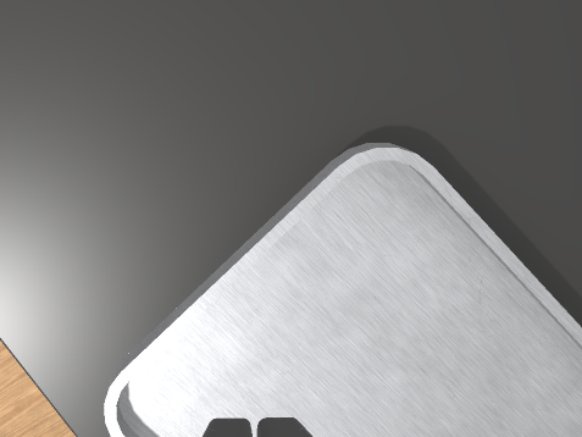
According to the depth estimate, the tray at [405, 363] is 40.7 cm from the camera.
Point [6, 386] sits 127.4 cm from the camera.
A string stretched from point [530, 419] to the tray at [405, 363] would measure 8.1 cm.
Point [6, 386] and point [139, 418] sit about 100.2 cm from each other.
